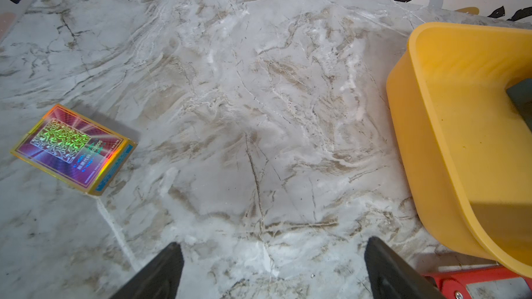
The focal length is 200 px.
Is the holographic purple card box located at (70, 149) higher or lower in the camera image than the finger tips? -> In the camera image, the holographic purple card box located at (70, 149) appears higher than the finger tips.
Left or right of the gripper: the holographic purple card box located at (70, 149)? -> Left, as far as I can tell.
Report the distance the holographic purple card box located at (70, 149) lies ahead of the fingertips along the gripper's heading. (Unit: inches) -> Something like 4.3 in.
